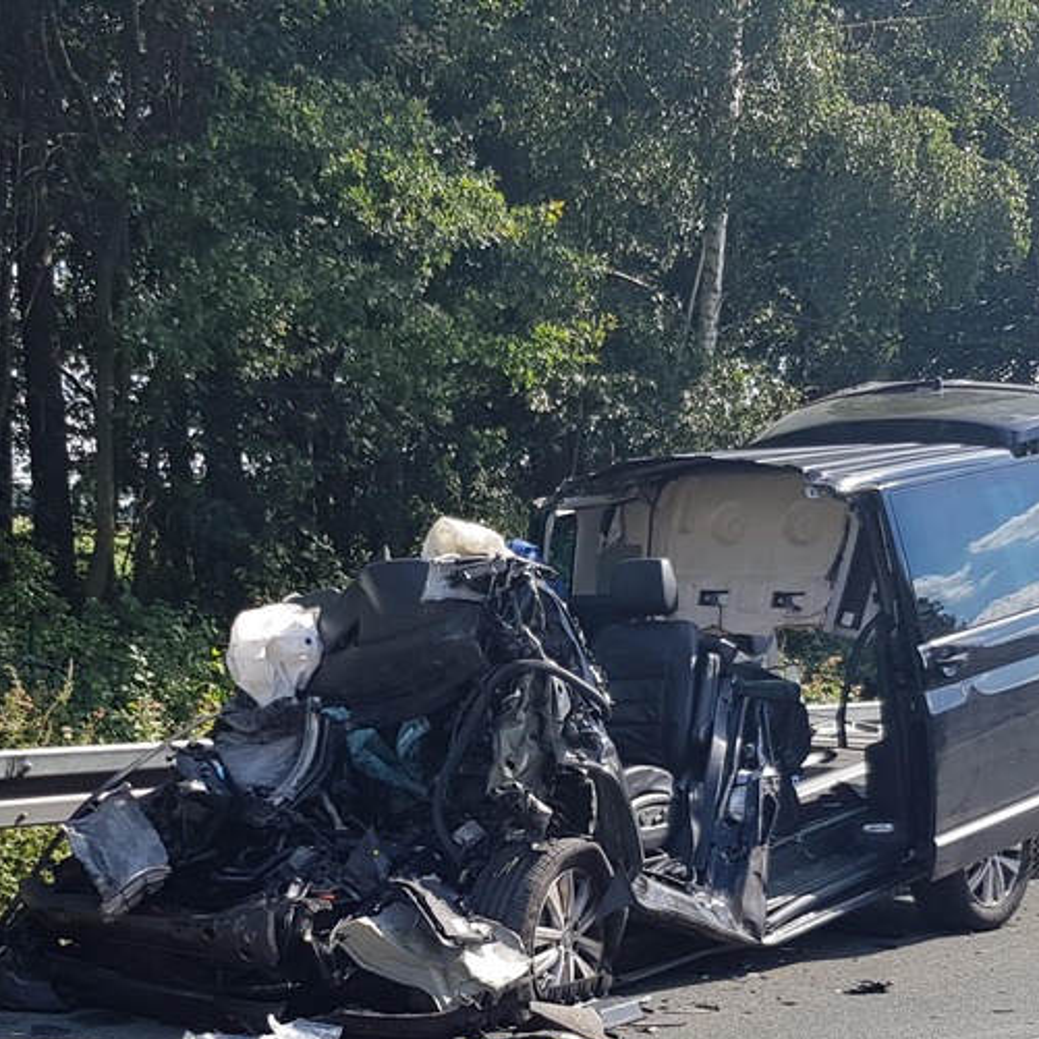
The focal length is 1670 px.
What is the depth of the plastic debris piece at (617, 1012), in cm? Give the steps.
Edge pixels: (591, 1007), (646, 1001)
Actual span ≈ 19.9 cm
Apparent span = √((646 - 591)² + (1007 - 1001)²) = 55 px
Depth = focal length · actual span / apparent span = 1670 · 19.9 / 55 = 604.2 cm
